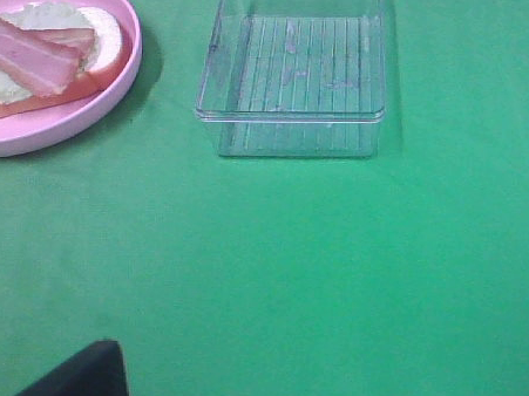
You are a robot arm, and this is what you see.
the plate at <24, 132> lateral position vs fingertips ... Left by 0.215 meters.
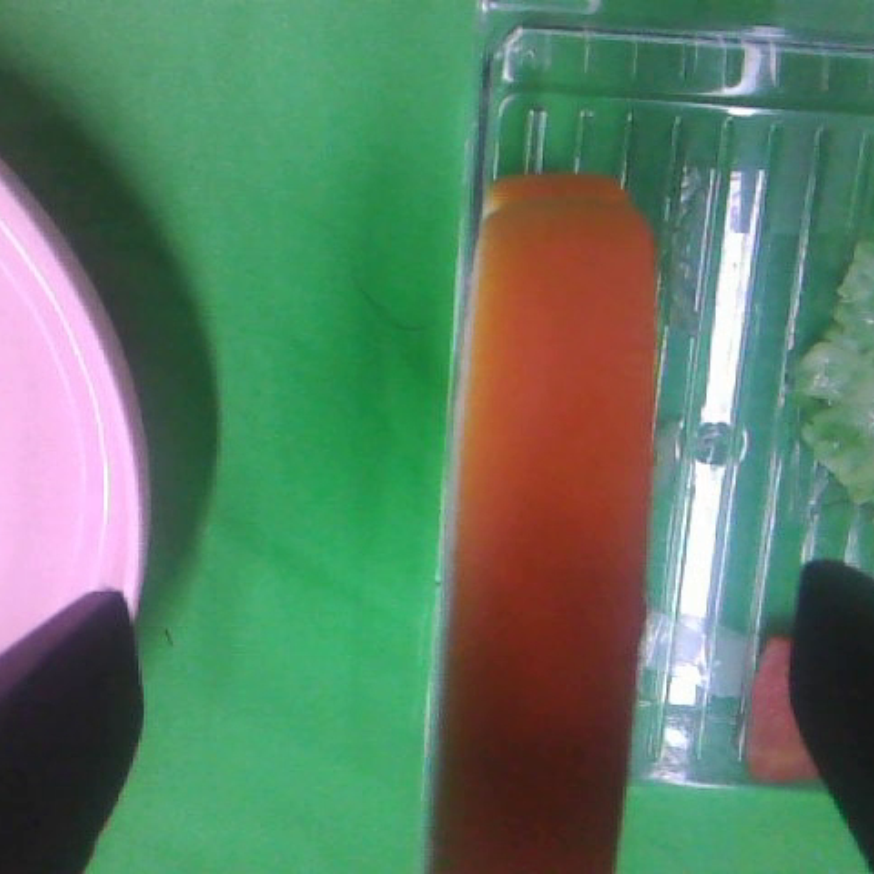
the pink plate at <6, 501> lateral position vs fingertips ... Left by 0.101 meters.
